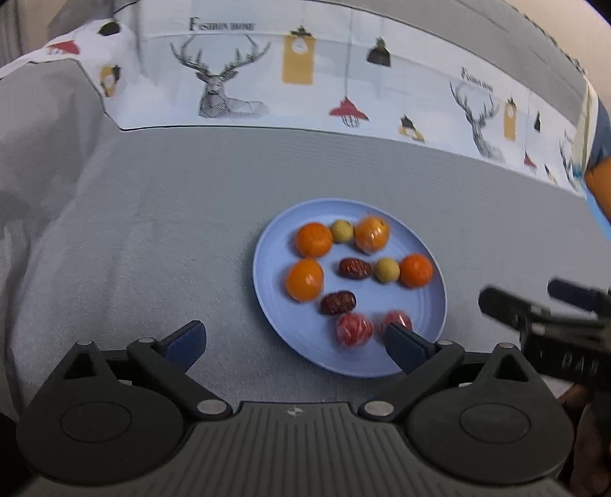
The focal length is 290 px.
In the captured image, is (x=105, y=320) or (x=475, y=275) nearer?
(x=105, y=320)

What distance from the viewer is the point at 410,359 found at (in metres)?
0.11

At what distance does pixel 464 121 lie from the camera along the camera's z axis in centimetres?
55.2

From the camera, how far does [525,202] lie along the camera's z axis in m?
0.48

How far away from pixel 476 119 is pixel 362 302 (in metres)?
0.62

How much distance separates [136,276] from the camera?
0.24 metres

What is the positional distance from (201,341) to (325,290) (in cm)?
15.9

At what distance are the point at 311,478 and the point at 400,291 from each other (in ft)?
0.89

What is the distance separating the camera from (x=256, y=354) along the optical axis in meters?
0.23

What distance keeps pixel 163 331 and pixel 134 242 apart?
0.11 meters

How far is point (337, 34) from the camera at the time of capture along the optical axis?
17.13 inches

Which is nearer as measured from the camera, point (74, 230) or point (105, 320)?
point (105, 320)

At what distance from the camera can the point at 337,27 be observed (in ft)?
1.40

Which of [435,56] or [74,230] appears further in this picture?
[435,56]

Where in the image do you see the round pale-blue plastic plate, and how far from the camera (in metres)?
(267, 283), 0.261 metres

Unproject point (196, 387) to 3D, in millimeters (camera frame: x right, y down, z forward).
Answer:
(-27, 36, 67)

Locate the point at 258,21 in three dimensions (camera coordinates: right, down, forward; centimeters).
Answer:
(-7.4, -44.7, 40.3)

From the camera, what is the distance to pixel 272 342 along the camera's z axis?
236 mm
